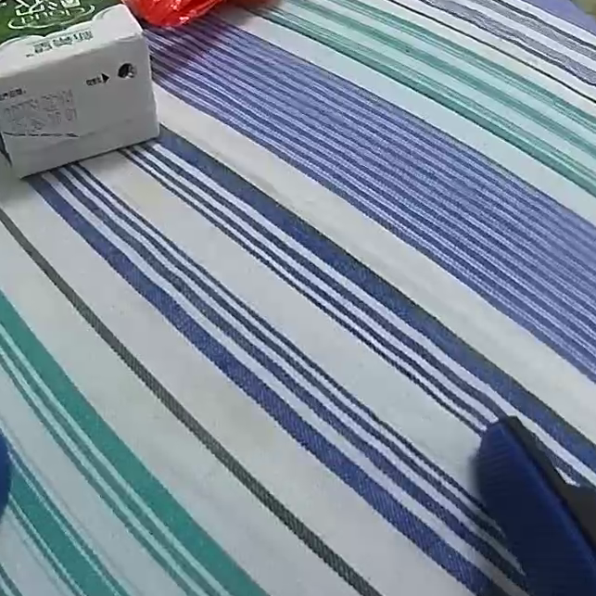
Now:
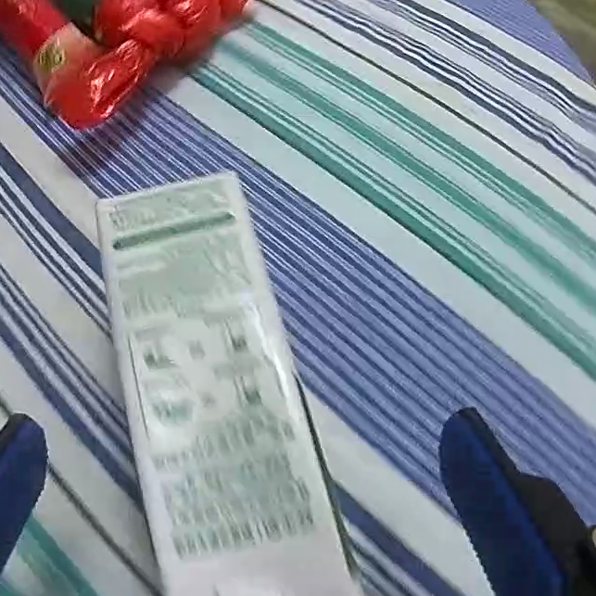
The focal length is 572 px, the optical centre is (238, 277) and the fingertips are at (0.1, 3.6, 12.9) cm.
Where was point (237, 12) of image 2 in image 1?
out of view
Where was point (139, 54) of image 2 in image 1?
out of view
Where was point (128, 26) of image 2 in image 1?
out of view
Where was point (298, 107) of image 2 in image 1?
[372, 43]
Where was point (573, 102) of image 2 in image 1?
out of view
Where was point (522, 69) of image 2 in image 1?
[571, 39]
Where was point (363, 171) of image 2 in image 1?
[444, 90]
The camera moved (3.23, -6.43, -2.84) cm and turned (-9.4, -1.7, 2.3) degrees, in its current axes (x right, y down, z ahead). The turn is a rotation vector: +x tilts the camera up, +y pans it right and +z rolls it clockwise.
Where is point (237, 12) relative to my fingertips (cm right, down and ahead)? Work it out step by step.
In image 1: out of view, so can't triangulate
Depth: about 24.6 cm
Right of the camera: about 0.0 cm
Down from the camera: about -12.3 cm
From the fingertips = (right, down, depth) - fingertips = (0.0, -12.3, 24.6) - (0.1, 3.6, 12.9) = (-0.1, -15.9, 11.7) cm
Between the fingers? no
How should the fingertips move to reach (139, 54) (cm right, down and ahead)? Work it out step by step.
In image 1: out of view, so can't triangulate
Depth: about 21.2 cm
Right of the camera: about -3.9 cm
Down from the camera: about -8.8 cm
From the fingertips = (right, down, depth) - fingertips = (-3.9, -8.8, 21.2) - (0.1, 3.6, 12.9) = (-4.0, -12.4, 8.3) cm
Between the fingers? no
